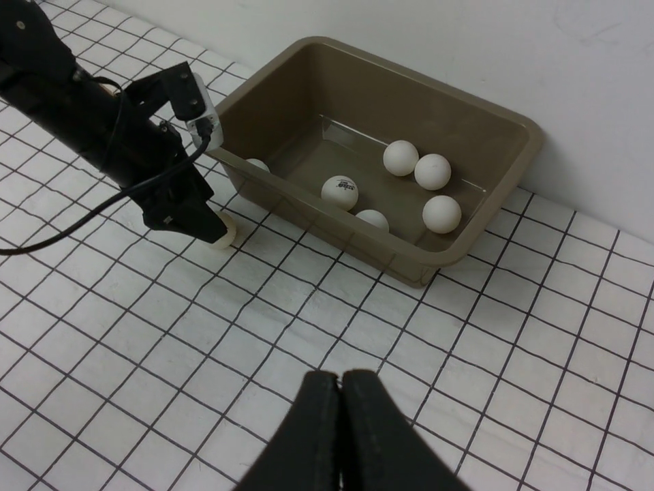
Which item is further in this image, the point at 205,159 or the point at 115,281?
the point at 205,159

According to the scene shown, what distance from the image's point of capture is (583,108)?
613mm

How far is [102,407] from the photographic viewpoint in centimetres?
54.1

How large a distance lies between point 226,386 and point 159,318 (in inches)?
4.06

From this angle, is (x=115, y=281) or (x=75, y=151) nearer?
(x=75, y=151)

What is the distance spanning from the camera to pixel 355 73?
0.725 meters

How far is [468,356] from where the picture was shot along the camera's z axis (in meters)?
0.578

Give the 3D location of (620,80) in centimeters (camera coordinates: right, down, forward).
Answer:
(26.8, -15.1, 57.3)

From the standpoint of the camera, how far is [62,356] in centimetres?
57.4

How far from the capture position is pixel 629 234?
678 mm

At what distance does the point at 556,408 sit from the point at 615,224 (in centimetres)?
24.2

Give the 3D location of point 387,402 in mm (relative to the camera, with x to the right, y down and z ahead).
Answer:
(10, 25, 99)

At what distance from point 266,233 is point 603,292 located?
35.4 centimetres

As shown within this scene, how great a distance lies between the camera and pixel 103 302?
61.4 cm

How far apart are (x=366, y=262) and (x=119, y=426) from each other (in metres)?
0.283

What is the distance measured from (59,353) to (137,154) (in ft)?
0.693

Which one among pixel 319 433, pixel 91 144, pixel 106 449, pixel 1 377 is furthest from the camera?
pixel 1 377

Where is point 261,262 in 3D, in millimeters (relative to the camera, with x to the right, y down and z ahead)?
(-69, 18, 649)

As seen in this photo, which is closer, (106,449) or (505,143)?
(106,449)

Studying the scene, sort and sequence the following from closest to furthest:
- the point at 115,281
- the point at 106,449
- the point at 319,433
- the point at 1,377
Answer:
1. the point at 319,433
2. the point at 106,449
3. the point at 1,377
4. the point at 115,281

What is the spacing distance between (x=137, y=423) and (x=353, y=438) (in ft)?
1.592

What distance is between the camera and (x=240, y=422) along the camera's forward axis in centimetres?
53.3

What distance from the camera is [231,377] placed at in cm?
56.1
